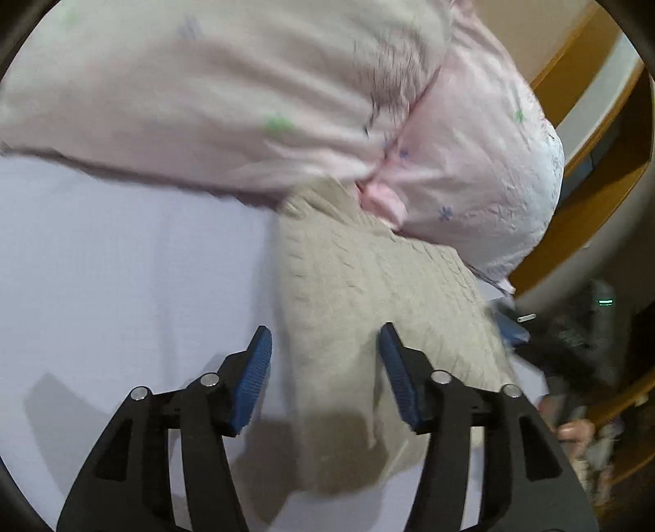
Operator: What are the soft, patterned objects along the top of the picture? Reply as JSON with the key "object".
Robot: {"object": "pillows"}
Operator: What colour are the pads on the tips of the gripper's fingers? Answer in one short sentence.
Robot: The pads are blue.
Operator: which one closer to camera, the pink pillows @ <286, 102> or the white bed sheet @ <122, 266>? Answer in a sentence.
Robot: The white bed sheet is nearer the lens.
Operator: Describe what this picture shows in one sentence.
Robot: A black gripper with blue-padded fingertips reaches toward a cream knitted garment lying on a white bed sheet, with pale pink patterned pillows behind it.
